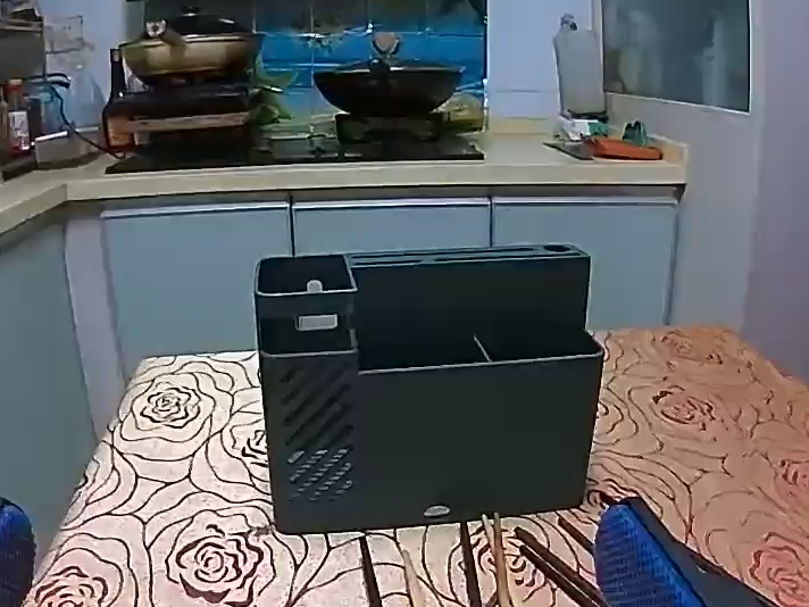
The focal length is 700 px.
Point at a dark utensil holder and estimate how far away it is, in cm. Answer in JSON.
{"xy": [426, 387], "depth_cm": 40.0}
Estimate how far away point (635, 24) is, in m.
1.37
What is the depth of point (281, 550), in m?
0.42
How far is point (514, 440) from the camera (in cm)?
41.6
